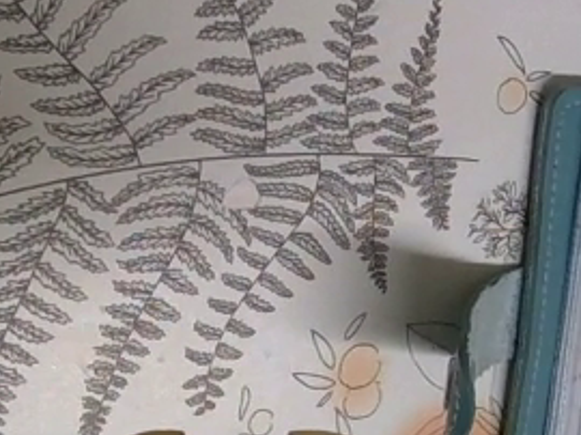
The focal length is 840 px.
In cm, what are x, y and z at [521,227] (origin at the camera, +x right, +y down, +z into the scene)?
(5.2, 0.2, 19.6)

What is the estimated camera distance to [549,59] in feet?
0.619

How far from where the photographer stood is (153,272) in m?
0.150

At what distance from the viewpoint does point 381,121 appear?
16.9cm

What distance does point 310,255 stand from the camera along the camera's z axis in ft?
0.548

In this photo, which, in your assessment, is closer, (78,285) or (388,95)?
(78,285)

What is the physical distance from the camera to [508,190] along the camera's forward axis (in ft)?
0.627

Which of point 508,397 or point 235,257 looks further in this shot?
point 508,397

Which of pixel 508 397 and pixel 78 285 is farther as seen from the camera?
pixel 508 397

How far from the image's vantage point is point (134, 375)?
0.153 meters

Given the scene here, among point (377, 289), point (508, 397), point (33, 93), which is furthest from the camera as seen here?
point (508, 397)

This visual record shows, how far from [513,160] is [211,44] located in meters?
0.079

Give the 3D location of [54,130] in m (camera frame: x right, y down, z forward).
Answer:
(-0.039, -0.014, 0.135)

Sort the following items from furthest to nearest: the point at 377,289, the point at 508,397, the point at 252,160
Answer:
1. the point at 508,397
2. the point at 377,289
3. the point at 252,160

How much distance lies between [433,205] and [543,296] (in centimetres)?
3.7

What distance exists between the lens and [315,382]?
0.175 meters

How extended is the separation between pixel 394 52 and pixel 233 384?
0.072 m

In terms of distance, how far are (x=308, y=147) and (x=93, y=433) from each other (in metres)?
0.066

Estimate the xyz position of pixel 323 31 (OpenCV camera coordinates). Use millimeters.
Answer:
(6, -35, 157)

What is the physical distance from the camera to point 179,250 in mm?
152

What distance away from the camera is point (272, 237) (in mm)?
161

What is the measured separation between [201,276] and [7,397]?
0.131 ft

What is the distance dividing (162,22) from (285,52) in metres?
0.025
